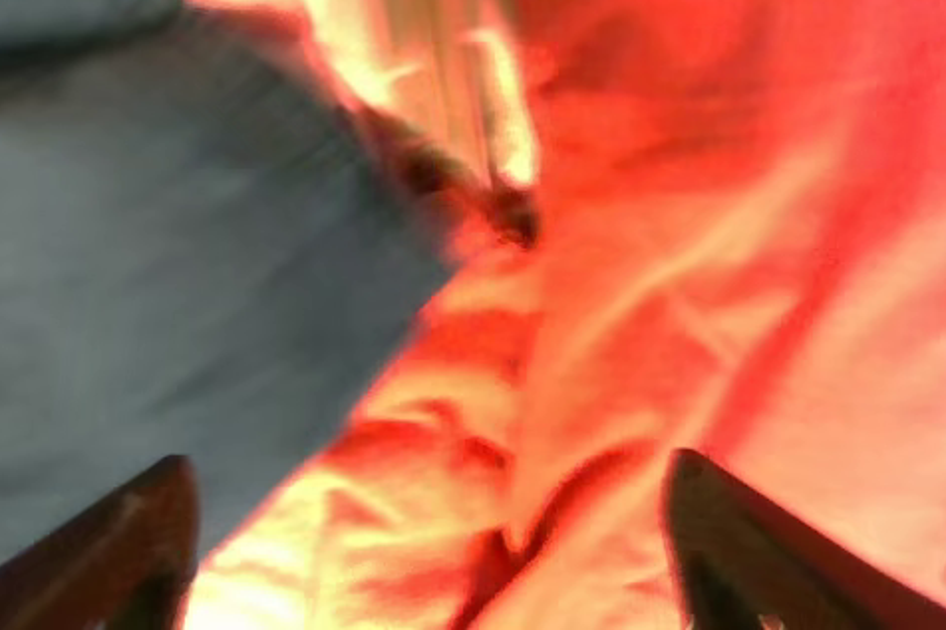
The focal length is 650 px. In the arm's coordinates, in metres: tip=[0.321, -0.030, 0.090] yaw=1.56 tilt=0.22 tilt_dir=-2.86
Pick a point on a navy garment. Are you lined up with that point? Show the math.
Navy garment: at (120, 271)
Spot straight below the gripper: (448, 310)
Offset right in the picture ≈ -0.102 m
Offset up in the picture ≈ 0.010 m
Picture right, in the arm's axes = (cos(yaw), sin(yaw)) = (cos(1.56), sin(1.56)) = (0.011, 1.000)
Picture up, in the arm's axes = (-sin(yaw), cos(yaw)) = (-1.000, 0.011)
Move = offset right * picture right + offset up * picture up = -0.102 * (0.011, 1.000) + 0.010 * (-1.000, 0.011) = (-0.011, -0.102) m
New position = tip + move = (0.321, -0.030) + (-0.011, -0.102) = (0.310, -0.132) m
Length of the move = sqrt((-0.011)^2 + (-0.102)^2) = 0.103 m
Lined up (within 0.02 m)? 0.103 >= 0.02, so no
